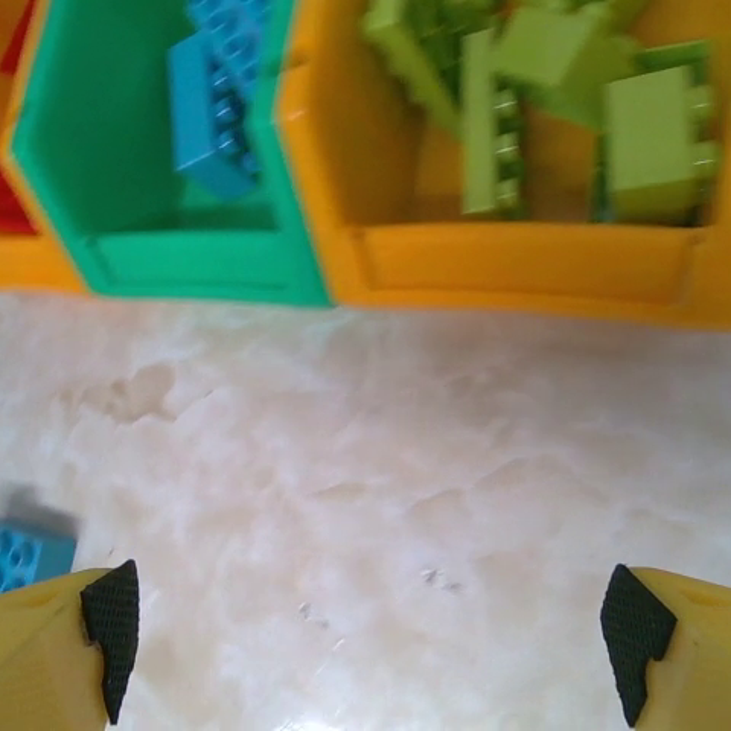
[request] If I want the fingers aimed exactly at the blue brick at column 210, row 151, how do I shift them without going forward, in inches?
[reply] left 2.4in; up 1.9in
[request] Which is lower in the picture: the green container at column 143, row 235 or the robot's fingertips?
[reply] the robot's fingertips
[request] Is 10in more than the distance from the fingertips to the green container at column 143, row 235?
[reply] yes
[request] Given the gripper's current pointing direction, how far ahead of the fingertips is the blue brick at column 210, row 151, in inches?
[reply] 7.3in
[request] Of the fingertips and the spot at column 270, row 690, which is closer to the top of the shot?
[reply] the fingertips
